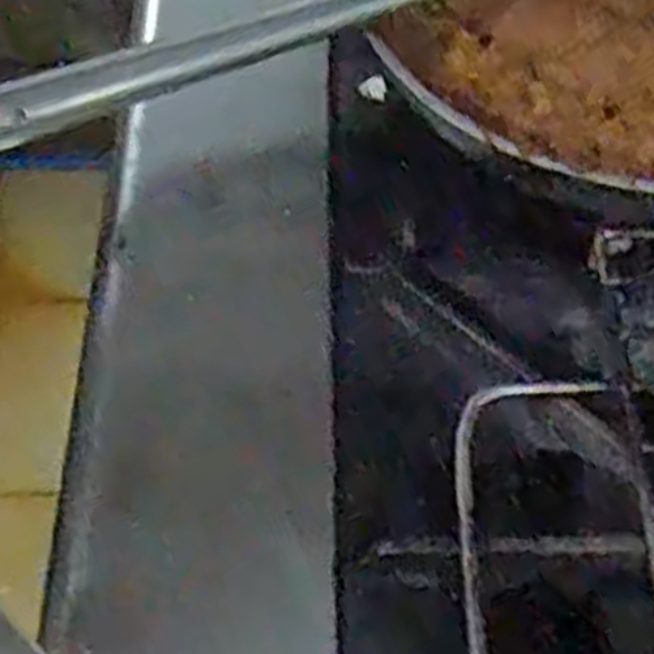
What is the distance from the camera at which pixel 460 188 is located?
463mm

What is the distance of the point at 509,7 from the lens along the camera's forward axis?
1.539 ft

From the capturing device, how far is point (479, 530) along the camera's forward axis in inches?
15.65

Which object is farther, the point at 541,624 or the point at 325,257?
the point at 325,257

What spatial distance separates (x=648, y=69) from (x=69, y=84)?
0.809 ft

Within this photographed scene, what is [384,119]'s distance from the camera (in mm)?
489

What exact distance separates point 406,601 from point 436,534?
0.090 feet

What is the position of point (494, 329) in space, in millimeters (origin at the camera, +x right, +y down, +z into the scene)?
(74, 1, 463)

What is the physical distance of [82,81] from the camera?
1.301 feet

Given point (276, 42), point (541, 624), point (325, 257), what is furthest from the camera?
point (325, 257)

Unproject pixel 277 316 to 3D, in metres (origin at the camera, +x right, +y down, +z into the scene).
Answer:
(-0.022, -0.005, 0.469)

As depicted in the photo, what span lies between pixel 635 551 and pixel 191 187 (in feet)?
0.834

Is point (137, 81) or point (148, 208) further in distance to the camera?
point (148, 208)

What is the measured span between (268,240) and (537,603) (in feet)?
0.657

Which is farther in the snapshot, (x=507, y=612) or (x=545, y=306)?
(x=545, y=306)

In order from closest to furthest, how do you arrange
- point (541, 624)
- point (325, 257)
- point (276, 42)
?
1. point (541, 624)
2. point (276, 42)
3. point (325, 257)

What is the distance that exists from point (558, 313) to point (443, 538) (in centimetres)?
11.9

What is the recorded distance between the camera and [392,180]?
473 millimetres

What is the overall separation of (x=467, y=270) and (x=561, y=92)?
0.295 feet

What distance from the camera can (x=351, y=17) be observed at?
0.440 meters

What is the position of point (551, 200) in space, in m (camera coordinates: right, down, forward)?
(0.099, -0.056, 0.454)

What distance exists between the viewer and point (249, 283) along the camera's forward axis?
1.559 feet

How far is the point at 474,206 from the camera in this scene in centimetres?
46.0
